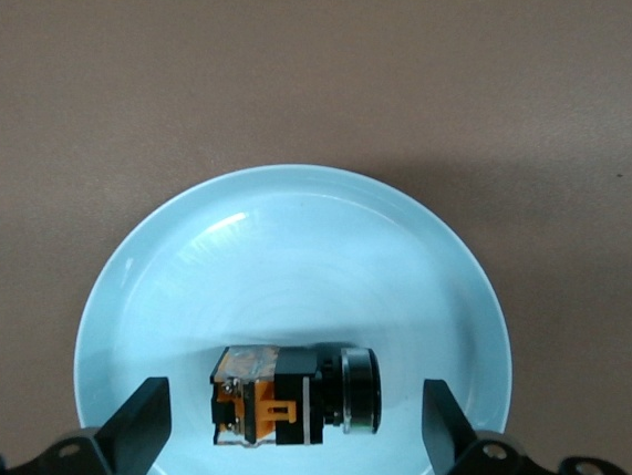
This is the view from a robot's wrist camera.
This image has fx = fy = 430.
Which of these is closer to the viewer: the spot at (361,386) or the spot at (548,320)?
The spot at (361,386).
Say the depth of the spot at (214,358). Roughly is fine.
20 cm.
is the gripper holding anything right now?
no, its fingers are open and not holding anything.
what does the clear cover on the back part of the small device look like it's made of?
clear plastic
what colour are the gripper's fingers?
black
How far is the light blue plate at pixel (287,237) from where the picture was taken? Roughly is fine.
19 cm.
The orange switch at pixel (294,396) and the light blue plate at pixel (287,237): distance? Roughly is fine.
7 cm.
